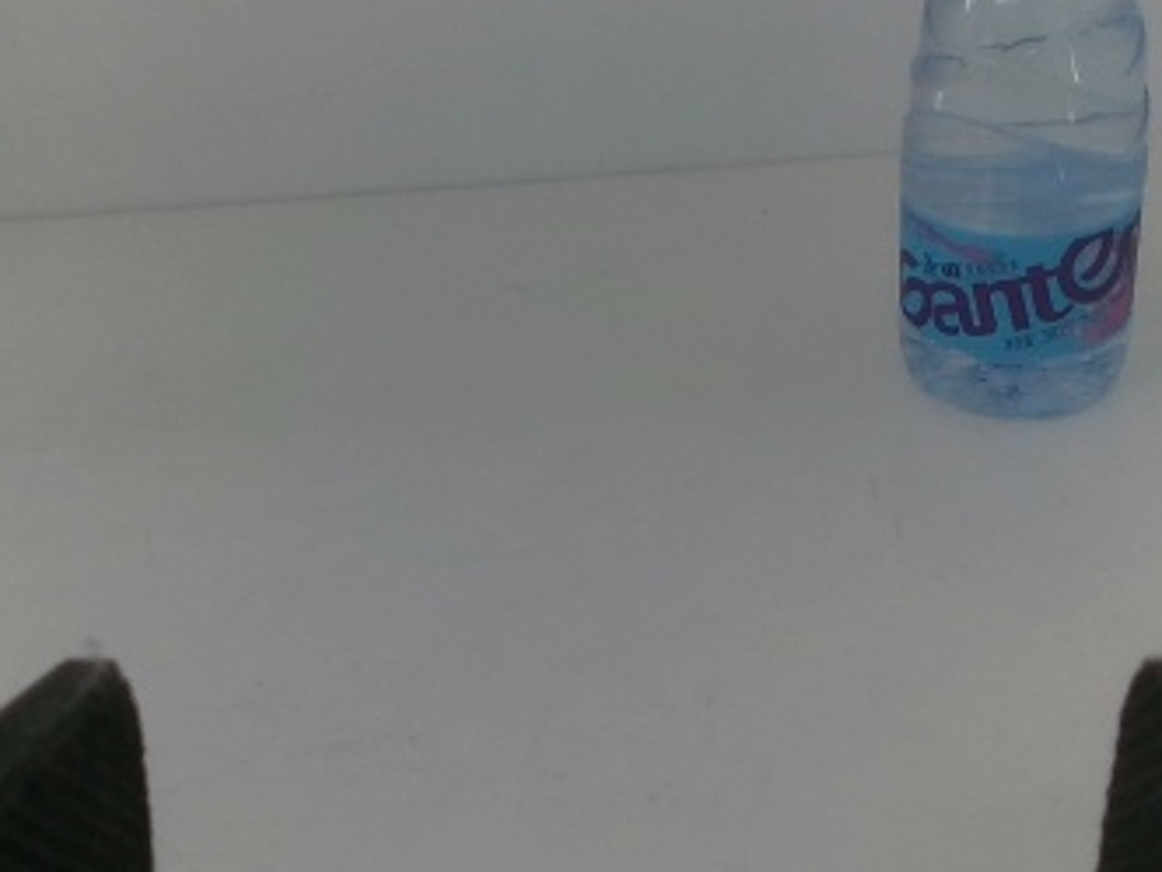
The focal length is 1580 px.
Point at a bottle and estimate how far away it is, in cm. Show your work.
Location: (1027, 78)
Edges: (912, 101), (1146, 110)
Apparent span = √((1146 - 912)² + (110 - 101)²) = 234 px
Actual span ≈ 5.9 cm
Distance = focal length · actual span / apparent span = 1580 · 5.9 / 234 = 39.8 cm
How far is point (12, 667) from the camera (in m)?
0.401
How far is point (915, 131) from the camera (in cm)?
43.1
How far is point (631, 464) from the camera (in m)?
0.457
